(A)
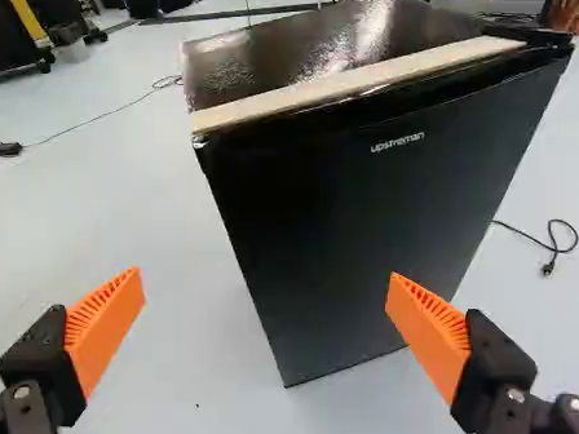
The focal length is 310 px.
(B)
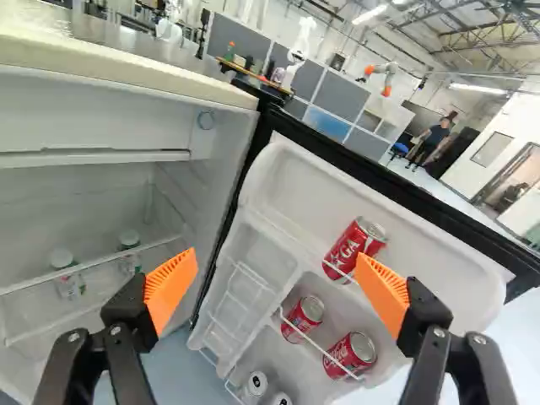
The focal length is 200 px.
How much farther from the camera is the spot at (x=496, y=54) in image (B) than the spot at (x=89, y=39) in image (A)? 1.498m
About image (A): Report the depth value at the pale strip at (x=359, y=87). Around 0.366m
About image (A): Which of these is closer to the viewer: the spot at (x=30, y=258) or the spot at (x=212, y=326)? The spot at (x=212, y=326)
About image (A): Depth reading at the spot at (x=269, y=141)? Around 0.339m
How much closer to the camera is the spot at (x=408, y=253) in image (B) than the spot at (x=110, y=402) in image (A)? 0.554m
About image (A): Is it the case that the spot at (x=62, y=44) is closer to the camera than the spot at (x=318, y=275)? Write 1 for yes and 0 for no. 0
